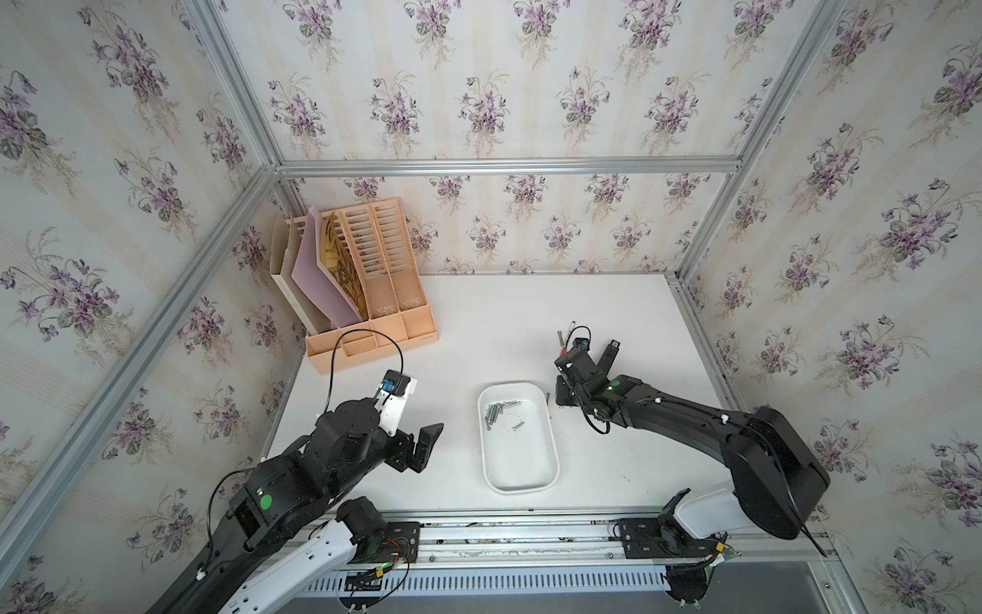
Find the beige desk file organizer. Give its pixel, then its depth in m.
(371, 247), 1.112 m
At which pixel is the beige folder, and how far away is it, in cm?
(287, 234), 88.6 cm
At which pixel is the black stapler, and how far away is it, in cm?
(605, 363), 98.8 cm
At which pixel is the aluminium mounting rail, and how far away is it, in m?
(486, 542), 0.758 m
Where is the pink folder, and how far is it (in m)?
(305, 268), 0.839 m
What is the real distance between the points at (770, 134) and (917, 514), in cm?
80.6
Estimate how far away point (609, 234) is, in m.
1.173
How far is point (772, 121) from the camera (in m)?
0.870
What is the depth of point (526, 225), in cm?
114.3
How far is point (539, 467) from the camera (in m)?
0.843
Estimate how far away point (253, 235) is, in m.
0.904
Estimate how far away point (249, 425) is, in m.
0.875
